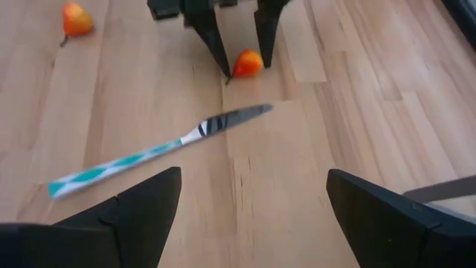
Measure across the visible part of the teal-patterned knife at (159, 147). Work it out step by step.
True size ~ 22.6 cm
Endpoints: (49, 192), (266, 104)
Apparent size = sqrt((266 - 49)**2 + (192 - 104)**2) = 234 px
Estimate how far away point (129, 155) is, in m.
0.237
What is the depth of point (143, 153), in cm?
23.0
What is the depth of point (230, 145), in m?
0.253
